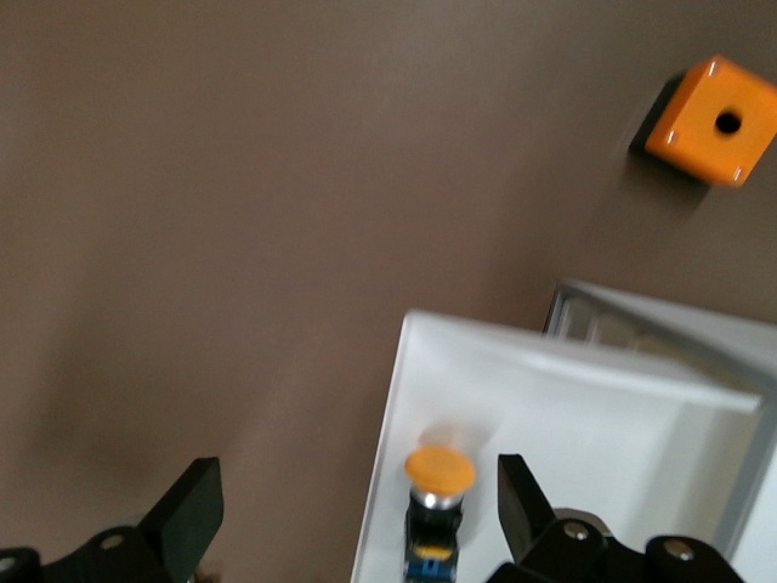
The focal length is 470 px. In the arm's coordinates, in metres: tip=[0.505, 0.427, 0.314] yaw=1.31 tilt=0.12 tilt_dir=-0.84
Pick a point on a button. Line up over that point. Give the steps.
Button: at (440, 471)
Going straight down, the gripper lands at: (398, 283)
Gap right in the image ≈ 0.032 m
Gap up in the image ≈ -0.058 m
Image right, in the arm's axes = (cos(yaw), sin(yaw)) = (cos(1.31), sin(1.31)) = (0.258, 0.966)
Image up, in the arm's axes = (-sin(yaw), cos(yaw)) = (-0.966, 0.258)
Move = gap right × image right + gap up × image up = 0.032 × (0.258, 0.966) + (-0.058) × (-0.966, 0.258) = (0.064, 0.016) m
New position = tip + move = (0.505, 0.427) + (0.064, 0.016) = (0.569, 0.443) m
Distance to move = √(0.064² + 0.016²) = 0.066 m
Lined up before moving (within 0.02 m)? 0.066 ≥ 0.02, so no
